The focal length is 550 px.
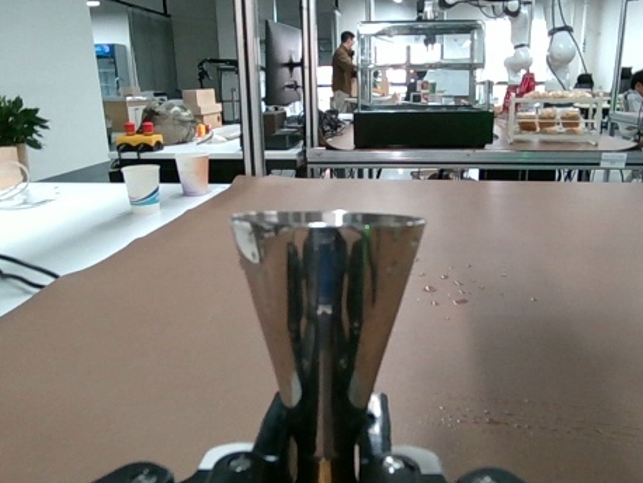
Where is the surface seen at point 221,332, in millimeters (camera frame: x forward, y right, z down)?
(522, -94, 85)

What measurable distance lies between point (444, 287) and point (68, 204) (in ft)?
2.77

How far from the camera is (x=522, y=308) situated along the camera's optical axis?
54.3 centimetres

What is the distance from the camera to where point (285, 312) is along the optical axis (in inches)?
4.44

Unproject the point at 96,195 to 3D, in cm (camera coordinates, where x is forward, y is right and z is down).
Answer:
(120.3, -48.1, -9.8)

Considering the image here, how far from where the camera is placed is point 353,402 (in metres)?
0.12

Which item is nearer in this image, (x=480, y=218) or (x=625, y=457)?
(x=625, y=457)

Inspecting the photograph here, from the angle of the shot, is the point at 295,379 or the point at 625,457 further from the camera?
the point at 625,457

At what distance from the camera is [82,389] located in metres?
0.43

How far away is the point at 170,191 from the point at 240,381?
890 millimetres

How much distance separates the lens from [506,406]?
1.251 feet

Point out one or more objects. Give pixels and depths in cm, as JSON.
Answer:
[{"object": "cone cup", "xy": [329, 305], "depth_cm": 10.9}]

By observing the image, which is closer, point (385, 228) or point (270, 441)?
point (385, 228)

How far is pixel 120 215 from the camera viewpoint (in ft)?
3.36

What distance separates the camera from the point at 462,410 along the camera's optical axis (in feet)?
1.24

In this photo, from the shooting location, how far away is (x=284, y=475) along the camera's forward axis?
0.13m

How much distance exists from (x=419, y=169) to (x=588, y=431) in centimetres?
149.3

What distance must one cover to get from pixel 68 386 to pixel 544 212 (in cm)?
78.8
